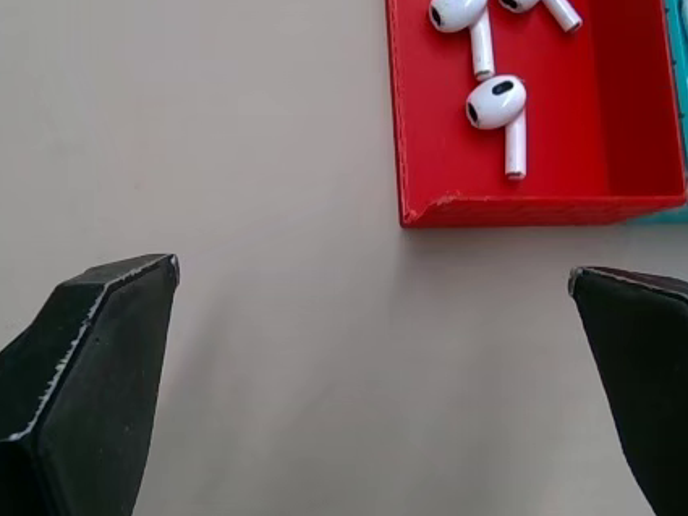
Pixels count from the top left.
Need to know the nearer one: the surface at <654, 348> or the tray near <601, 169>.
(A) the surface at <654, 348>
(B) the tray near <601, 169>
A

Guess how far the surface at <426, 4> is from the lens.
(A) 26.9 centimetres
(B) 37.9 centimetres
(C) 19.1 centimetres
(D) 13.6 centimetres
C

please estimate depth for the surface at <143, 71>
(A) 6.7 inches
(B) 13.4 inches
A

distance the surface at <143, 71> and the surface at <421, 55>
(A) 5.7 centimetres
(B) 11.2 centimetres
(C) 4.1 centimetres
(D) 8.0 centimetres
D

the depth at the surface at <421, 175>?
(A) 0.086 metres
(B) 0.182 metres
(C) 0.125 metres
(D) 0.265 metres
B

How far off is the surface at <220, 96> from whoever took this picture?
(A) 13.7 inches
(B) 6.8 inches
B

